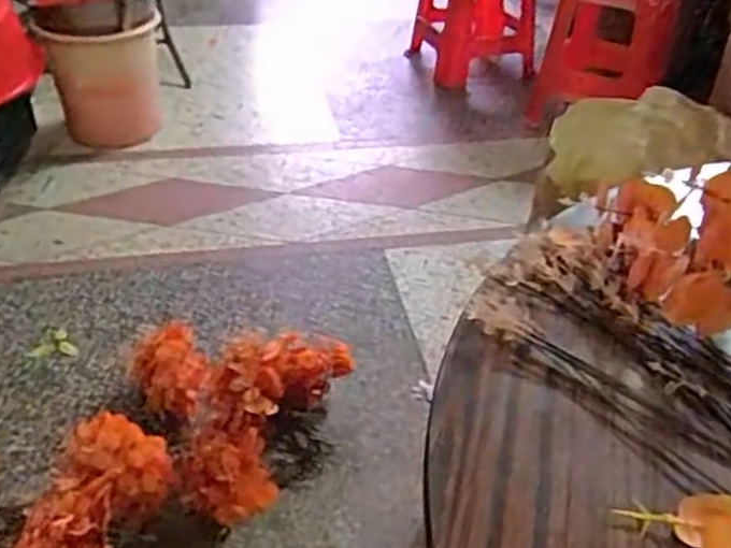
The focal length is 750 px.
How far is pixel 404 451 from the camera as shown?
130.0 centimetres

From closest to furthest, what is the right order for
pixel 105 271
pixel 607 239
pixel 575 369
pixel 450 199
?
1. pixel 575 369
2. pixel 607 239
3. pixel 105 271
4. pixel 450 199

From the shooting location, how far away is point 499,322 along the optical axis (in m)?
0.499

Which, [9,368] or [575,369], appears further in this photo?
[9,368]

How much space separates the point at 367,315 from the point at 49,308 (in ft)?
2.206

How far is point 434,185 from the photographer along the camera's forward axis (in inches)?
81.41

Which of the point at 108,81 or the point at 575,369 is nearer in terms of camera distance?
the point at 575,369

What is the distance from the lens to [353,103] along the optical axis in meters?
2.467

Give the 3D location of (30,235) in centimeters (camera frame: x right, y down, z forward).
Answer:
(-81.4, -9.3, 183.8)

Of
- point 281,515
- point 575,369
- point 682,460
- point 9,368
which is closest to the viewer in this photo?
point 682,460

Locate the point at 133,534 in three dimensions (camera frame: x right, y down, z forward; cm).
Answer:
(-34.5, 38.8, 112.3)

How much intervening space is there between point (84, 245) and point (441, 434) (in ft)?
5.048

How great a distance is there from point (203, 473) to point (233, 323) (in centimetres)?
47.8

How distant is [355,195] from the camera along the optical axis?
2057 millimetres

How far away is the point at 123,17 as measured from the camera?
197.4 centimetres

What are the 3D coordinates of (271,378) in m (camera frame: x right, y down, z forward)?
(-0.150, 0.167, 1.201)

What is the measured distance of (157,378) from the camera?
129.9 cm

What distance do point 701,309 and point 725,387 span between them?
0.197ft

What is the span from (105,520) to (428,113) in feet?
5.550

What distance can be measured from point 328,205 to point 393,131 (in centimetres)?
52.4

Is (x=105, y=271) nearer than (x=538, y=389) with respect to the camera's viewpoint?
No

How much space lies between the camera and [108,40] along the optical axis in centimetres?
200.3

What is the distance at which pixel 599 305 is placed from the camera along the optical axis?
51.4 cm
